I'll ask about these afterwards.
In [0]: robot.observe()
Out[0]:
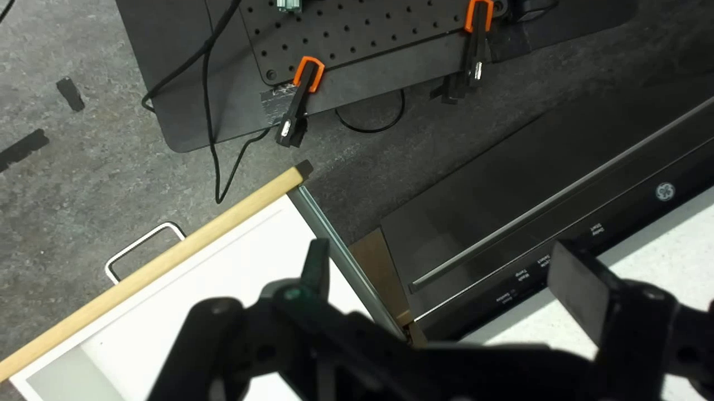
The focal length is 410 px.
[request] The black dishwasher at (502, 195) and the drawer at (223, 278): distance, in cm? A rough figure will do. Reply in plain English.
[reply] ~47 cm
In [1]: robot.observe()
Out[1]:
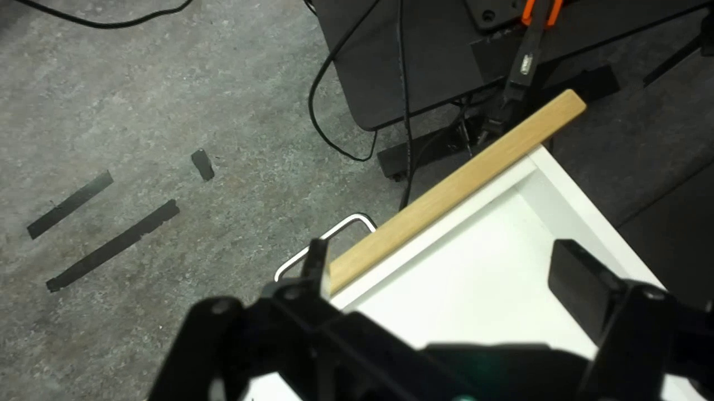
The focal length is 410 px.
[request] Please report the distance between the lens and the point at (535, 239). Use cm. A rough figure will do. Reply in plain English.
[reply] 33 cm from the camera.
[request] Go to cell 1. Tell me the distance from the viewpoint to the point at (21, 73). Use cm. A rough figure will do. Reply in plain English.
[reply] 133 cm or so.
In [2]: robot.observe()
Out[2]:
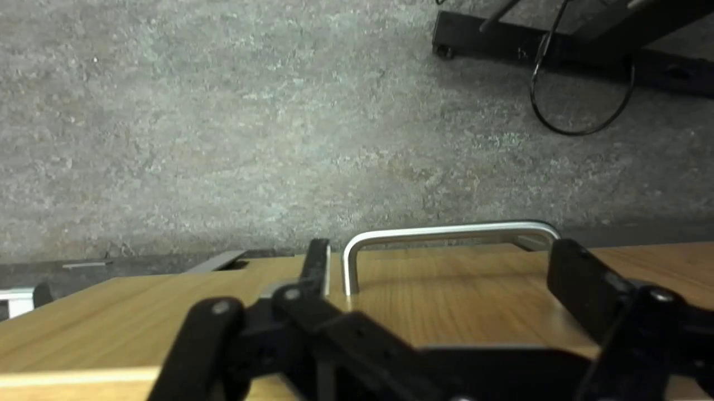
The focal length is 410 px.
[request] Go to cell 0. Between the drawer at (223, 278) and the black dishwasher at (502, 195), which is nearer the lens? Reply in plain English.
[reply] Should be the drawer.
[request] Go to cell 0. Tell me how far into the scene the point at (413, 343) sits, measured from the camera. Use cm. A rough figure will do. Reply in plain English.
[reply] Around 49 cm.
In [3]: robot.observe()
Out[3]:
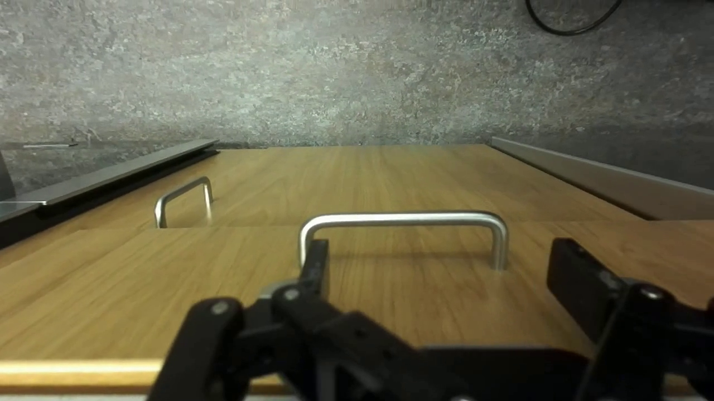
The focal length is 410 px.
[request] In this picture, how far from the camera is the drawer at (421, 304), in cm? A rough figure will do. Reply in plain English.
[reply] The drawer at (421, 304) sits about 19 cm away.
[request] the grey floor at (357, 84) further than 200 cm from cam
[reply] no
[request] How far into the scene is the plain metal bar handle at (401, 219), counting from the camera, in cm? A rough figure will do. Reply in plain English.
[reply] Estimated at 21 cm.
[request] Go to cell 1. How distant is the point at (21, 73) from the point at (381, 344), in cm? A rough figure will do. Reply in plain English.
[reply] About 171 cm, straight-line.
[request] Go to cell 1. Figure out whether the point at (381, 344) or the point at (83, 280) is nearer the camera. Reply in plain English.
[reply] That would be the point at (381, 344).
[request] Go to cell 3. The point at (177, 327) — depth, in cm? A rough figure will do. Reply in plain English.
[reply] Depth: 17 cm.
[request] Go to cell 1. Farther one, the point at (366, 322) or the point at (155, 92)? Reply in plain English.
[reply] The more distant is the point at (155, 92).
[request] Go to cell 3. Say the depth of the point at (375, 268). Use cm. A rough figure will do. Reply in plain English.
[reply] The point at (375, 268) sits about 22 cm away.
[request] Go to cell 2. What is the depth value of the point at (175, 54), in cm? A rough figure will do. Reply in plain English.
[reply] Approximately 96 cm.
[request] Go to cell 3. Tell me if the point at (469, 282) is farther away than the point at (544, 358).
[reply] yes
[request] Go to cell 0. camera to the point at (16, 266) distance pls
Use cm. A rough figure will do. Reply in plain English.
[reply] Somewhere near 127 cm.
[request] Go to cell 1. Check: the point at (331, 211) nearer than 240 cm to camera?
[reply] yes
